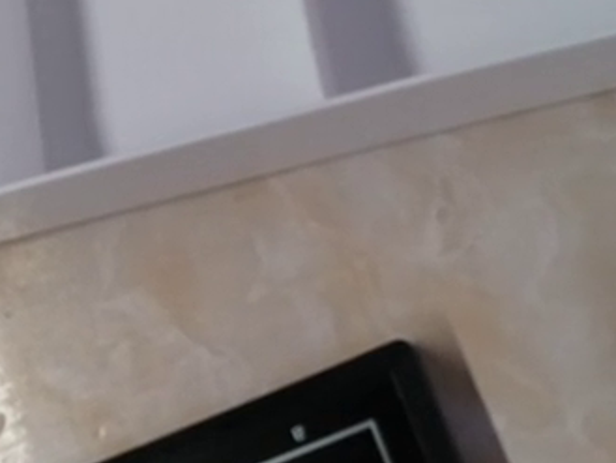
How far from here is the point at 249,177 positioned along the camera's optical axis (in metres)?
0.237

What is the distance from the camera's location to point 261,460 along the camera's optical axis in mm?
207

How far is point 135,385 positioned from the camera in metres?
0.234

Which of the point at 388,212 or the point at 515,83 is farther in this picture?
the point at 388,212

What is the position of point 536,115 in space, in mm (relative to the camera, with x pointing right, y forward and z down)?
(55, 230, -28)

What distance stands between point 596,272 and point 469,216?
0.033m

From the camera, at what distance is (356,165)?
0.235 metres

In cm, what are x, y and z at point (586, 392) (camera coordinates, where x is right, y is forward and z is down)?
(6.4, 21.3, 3.6)

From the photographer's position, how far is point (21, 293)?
245 mm

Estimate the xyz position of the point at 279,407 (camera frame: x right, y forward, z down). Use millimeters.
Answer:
(-6, 210, 39)

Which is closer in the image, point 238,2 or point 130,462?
point 130,462

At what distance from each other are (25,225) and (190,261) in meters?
0.044

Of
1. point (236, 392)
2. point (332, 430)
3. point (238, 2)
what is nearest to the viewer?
point (332, 430)

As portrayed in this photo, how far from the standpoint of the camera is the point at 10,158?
25.2 centimetres

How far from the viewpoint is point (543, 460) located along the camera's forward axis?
21.2 centimetres

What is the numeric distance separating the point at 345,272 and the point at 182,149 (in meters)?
0.052

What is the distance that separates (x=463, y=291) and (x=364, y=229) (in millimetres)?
28

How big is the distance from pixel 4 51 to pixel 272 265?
10.1 cm

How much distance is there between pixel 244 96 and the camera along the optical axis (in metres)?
0.243

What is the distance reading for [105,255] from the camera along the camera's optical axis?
243mm

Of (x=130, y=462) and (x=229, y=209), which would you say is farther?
(x=229, y=209)

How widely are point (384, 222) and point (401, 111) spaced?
31mm

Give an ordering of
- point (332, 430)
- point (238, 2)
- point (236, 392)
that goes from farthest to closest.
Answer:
point (238, 2)
point (236, 392)
point (332, 430)
